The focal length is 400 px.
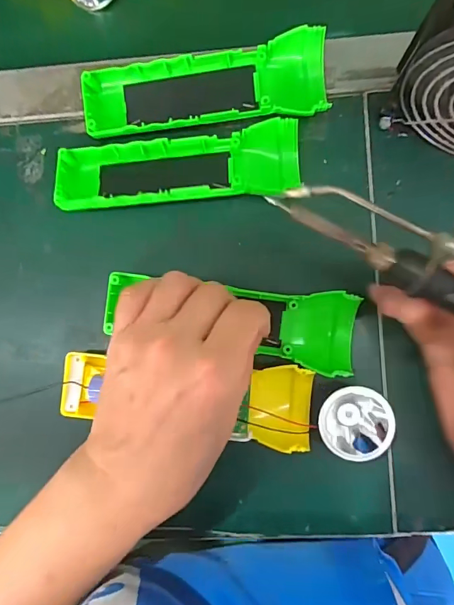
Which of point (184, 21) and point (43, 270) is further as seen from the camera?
point (184, 21)

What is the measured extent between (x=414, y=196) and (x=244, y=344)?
0.165 metres

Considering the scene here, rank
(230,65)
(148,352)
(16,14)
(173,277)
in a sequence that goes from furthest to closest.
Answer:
1. (16,14)
2. (230,65)
3. (173,277)
4. (148,352)

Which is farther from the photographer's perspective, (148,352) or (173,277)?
(173,277)

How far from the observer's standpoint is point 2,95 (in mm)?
287

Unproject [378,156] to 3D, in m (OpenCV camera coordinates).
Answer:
(0.103, -0.100, 0.271)

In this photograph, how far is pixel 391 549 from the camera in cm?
29.5

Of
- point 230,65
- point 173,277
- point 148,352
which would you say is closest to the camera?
point 148,352

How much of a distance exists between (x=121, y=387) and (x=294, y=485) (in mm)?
157

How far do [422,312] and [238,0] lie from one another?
29.3 centimetres

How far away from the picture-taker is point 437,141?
0.845ft

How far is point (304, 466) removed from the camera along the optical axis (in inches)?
11.02

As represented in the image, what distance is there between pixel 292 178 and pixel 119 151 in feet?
0.390

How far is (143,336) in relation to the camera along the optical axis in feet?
0.625

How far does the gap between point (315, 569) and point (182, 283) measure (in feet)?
0.552

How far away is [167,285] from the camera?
0.217 meters

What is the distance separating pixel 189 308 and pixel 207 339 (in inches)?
0.92

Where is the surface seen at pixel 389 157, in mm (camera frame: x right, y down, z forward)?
(111, -99, 270)

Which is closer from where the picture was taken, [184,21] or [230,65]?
[230,65]

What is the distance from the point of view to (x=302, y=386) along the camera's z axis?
0.265 meters

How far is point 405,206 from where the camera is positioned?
26.9cm

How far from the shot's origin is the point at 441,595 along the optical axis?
307 mm

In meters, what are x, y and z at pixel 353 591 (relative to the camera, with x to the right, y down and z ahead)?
(0.060, 0.138, 0.189)
